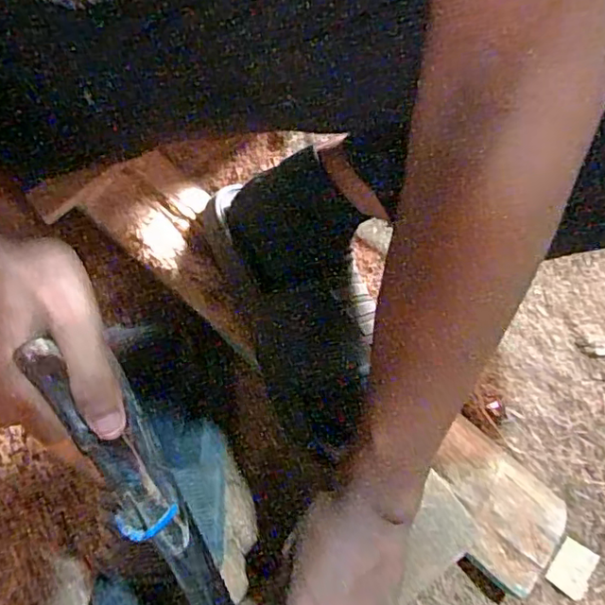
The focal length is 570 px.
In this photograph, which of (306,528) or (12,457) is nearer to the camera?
(306,528)

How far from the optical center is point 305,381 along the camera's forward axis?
45.1cm

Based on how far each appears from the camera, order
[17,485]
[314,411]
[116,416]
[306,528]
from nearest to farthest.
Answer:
1. [116,416]
2. [306,528]
3. [314,411]
4. [17,485]

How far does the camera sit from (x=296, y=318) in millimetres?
462

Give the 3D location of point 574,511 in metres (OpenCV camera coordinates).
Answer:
(0.237, 0.183, 0.512)

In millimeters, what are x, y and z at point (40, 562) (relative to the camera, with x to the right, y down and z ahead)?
(-227, 225, 482)

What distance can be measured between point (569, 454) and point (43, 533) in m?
0.47

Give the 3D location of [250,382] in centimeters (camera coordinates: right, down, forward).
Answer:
(-4.4, 6.6, 47.3)

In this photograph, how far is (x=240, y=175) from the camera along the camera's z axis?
57.8 centimetres

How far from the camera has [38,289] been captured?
0.26m

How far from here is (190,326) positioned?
49.1 cm

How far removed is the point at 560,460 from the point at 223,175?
413 mm

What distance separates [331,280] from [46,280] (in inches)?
9.17

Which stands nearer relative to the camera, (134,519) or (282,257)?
(134,519)

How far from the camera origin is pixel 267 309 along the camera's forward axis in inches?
18.69

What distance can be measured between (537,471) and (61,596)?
428 millimetres

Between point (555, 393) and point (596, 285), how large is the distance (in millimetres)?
121

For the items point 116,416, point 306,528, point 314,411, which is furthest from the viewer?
point 314,411

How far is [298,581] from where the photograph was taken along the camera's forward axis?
34.3cm

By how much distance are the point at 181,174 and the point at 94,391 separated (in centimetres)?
34.6

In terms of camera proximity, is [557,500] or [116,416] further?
[557,500]

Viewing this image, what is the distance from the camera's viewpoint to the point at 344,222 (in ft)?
1.45

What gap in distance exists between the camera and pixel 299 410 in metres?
0.45
